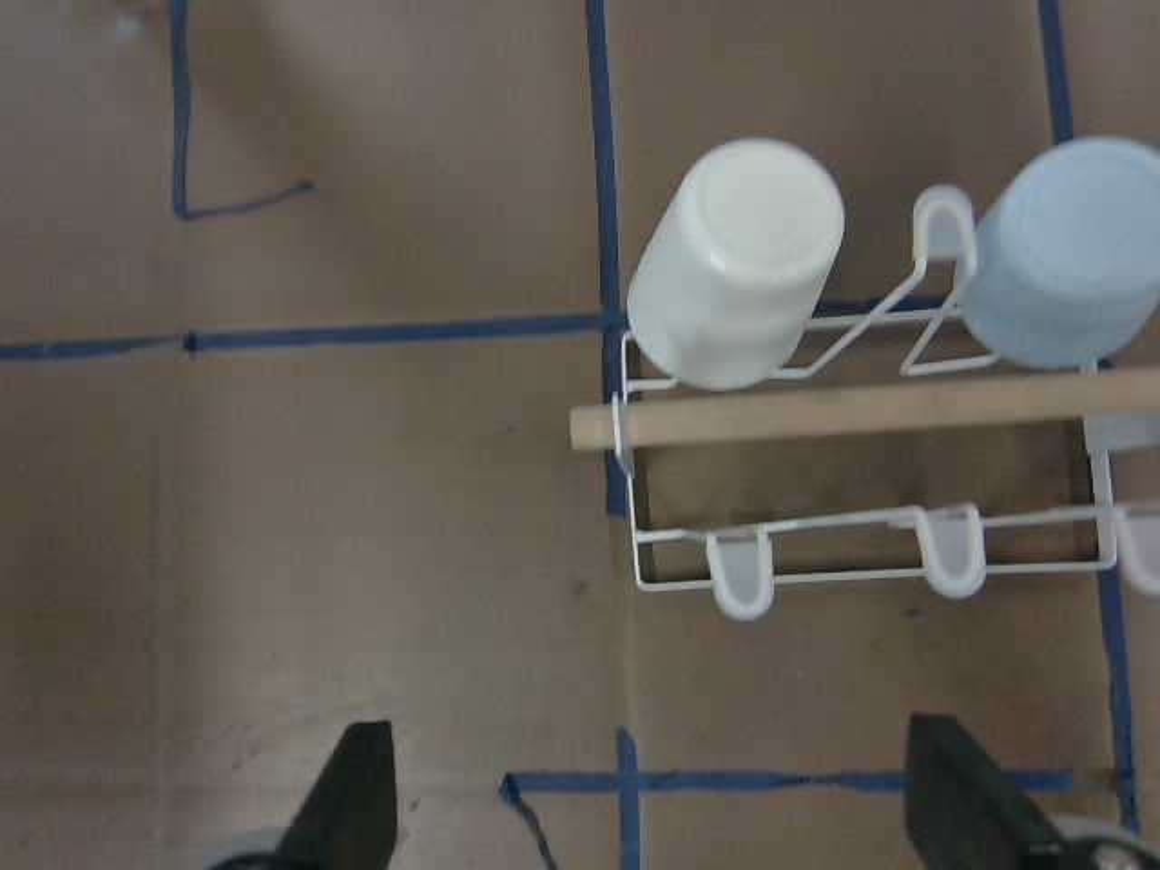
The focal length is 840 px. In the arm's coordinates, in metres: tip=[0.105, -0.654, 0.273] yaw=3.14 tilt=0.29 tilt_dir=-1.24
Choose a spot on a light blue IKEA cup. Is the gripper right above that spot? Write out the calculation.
Light blue IKEA cup: at (1064, 289)
Where the gripper would land: (664, 635)
Gap right in the image ~ 0.138 m
Gap up in the image ~ 0.120 m
Image right, in the arm's axes = (cos(yaw), sin(yaw)) = (cos(3.14), sin(3.14)) = (-1.000, 0.002)
Image up, in the arm's axes = (-sin(yaw), cos(yaw)) = (-0.002, -1.000)
Move = gap right * image right + gap up * image up = 0.138 * (-1.000, 0.002) + 0.120 * (-0.002, -1.000) = (-0.138, -0.120) m
Target = tip + move = (0.105, -0.654) + (-0.138, -0.120) = (-0.033, -0.774) m
Length of the move = sqrt((-0.138)**2 + (-0.120)**2) = 0.183 m
Lined up (within 0.02 m)? 0.183 >= 0.02, so no
